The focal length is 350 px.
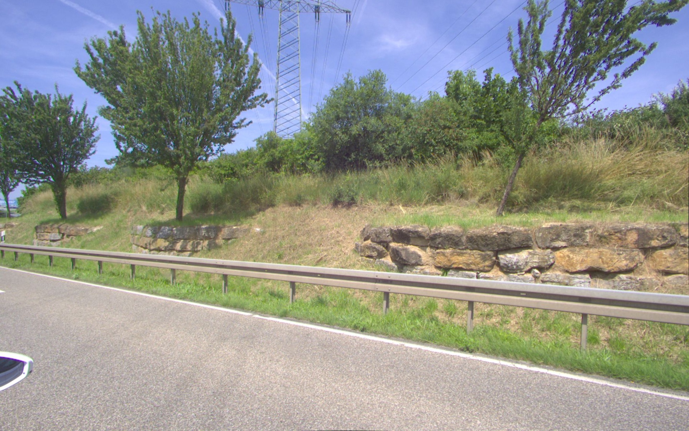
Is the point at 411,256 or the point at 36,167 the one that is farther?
the point at 36,167

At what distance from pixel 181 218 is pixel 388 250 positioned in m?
9.49

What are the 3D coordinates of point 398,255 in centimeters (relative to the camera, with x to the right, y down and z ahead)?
(118, 70, 779)

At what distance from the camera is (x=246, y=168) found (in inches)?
694

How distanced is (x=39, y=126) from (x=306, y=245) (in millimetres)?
16312

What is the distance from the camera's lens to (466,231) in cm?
694

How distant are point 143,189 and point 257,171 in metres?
7.62

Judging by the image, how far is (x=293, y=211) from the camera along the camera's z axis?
12.8 meters

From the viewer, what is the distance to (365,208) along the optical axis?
1141 centimetres

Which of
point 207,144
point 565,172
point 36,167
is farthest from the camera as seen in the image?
point 36,167

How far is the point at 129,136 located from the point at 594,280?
12412 millimetres

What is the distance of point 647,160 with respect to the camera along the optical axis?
8.22 metres

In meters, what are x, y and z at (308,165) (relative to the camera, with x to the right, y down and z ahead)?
(-1.75, -2.61, 16.82)

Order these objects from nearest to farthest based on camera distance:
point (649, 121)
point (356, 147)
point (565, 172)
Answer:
point (565, 172), point (649, 121), point (356, 147)

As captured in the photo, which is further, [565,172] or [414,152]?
[414,152]

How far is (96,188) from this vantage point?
23.4 metres

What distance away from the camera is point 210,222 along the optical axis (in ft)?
41.9

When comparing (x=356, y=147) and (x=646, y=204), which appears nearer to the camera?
(x=646, y=204)

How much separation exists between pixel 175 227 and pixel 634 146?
14713mm

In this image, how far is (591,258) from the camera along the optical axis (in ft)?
19.9

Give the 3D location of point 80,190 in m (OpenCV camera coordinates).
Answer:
(-17.58, -2.01, 23.41)

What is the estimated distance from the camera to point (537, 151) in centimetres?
1089

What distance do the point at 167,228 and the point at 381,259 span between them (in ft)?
28.4
